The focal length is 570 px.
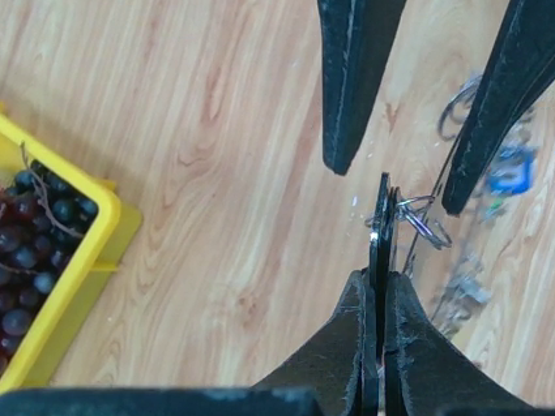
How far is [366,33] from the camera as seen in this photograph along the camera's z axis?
129 mm

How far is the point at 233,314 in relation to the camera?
1.575 feet

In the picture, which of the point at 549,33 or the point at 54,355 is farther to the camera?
the point at 54,355

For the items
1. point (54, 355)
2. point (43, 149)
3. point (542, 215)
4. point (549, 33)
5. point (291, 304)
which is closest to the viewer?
point (549, 33)

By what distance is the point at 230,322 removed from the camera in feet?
1.575

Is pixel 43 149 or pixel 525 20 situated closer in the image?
pixel 525 20

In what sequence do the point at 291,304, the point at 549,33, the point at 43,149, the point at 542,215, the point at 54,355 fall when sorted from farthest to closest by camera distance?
the point at 54,355 → the point at 43,149 → the point at 291,304 → the point at 542,215 → the point at 549,33

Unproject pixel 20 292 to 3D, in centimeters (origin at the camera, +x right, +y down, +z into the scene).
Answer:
(-19.7, 6.7, 48.5)

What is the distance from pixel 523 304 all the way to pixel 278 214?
0.206 metres

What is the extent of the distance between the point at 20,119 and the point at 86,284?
0.190 meters

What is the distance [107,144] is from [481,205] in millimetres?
337

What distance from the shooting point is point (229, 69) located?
506 millimetres

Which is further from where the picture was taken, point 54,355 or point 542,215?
point 54,355

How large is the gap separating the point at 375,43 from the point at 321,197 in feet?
1.063

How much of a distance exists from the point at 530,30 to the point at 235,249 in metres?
0.394

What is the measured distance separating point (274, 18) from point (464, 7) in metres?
0.161

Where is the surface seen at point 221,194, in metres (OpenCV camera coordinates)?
(-0.045, -0.011, 0.496)

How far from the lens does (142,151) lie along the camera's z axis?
20.91 inches

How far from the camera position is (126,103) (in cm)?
54.4

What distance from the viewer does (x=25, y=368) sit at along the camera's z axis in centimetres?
48.0

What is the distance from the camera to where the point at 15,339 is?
18.95 inches

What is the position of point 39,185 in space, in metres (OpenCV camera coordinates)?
(-0.188, -0.018, 0.501)

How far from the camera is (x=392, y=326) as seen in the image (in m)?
0.103
